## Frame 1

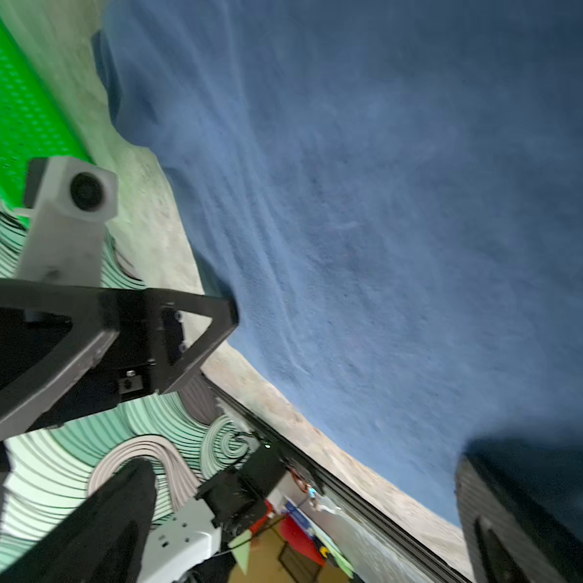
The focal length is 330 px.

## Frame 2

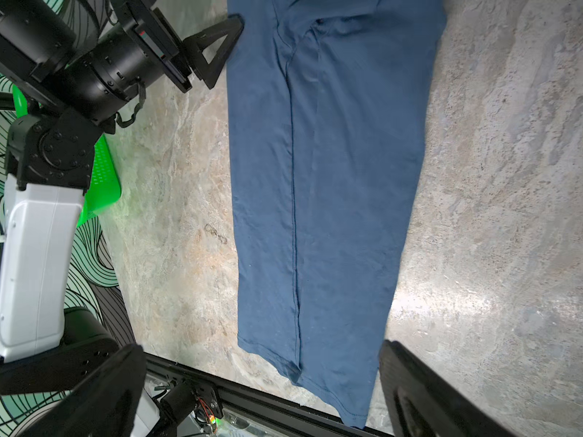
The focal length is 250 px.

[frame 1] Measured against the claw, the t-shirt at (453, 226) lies right.
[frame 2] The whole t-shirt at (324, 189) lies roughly 21.6 centimetres from the fingertips.
